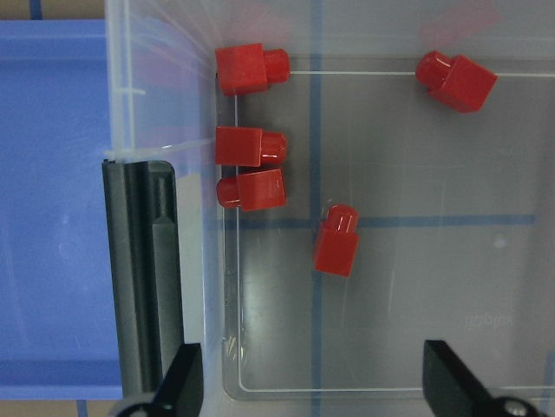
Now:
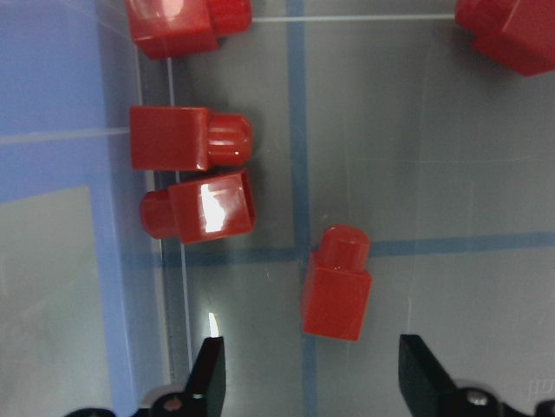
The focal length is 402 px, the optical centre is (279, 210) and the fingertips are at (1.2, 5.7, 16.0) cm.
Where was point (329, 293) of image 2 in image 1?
[331, 245]
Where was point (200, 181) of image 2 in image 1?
[257, 172]
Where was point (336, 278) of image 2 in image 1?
[336, 236]
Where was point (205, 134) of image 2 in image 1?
[259, 144]
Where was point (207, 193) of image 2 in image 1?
[260, 180]
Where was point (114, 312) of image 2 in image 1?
[197, 254]
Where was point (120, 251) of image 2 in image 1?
[202, 217]
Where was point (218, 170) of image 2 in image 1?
[265, 167]
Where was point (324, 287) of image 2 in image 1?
[328, 242]
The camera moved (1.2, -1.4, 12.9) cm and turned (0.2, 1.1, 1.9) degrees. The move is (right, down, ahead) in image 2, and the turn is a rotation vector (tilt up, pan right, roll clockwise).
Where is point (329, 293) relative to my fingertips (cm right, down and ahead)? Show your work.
Match in image 1: (331, 245)
Lens distortion: small
Corrected for the turn = (331, 245) rotated by (-0.2, -1.1, -1.9) degrees = (324, 245)
Disparity in y = 245 - 293 = -48 px
Pixels from centre = 245 - 210 = 35 px
Depth = (focal length * move down - pixels from centre * move ahead) / disparity = (402 * (-1.4) - 35 * 12.9) / (-48) = (-562.8 - 451.5) / (-48) = -1014.3 / (-48) = 21.1 cm
Right of the camera = (x - centre x) * depth / focal length = (329 - 279) * 21.1 / 402 = 2.6 cm
Down from the camera = (y - centre y) * depth / focal length = (293 - 210) * 21.1 / 402 = 4.4 cm
Offset = (right, down, depth) - fingertips = (2.6, 4.4, 21.1) - (1.2, 5.7, 16.0) = (1.4, -1.3, 5.1) cm
Between the fingers? no
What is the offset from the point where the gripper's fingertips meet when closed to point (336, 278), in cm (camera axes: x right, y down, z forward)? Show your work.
Match in image 1: (336, 236)
Lens distortion: small
Corrected for the turn = (336, 236) rotated by (-0.2, -1.1, -1.9) degrees = (329, 236)
Disparity in y = 236 - 278 = -42 px
Pixels from centre = 236 - 210 = 26 px
Depth = (focal length * move down - pixels from centre * move ahead) / disparity = (402 * (-1.4) - 26 * 12.9) / (-42) = (-562.8 - 335.4) / (-42) = -898.2 / (-42) = 21.4 cm
Right of the camera = (x - centre x) * depth / focal length = (336 - 279) * 21.4 / 402 = 3.0 cm
Down from the camera = (y - centre y) * depth / focal length = (278 - 210) * 21.4 / 402 = 3.6 cm
Offset = (right, down, depth) - fingertips = (3.0, 3.6, 21.4) - (1.2, 5.7, 16.0) = (1.8, -2.1, 5.4) cm
Between the fingers? no
